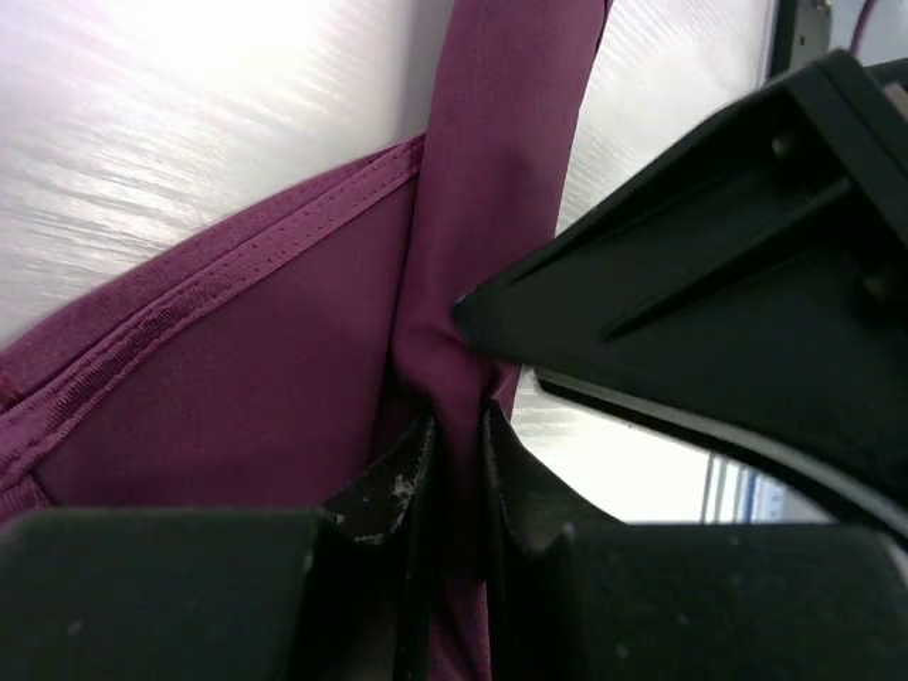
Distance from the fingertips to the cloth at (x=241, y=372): 6 centimetres.
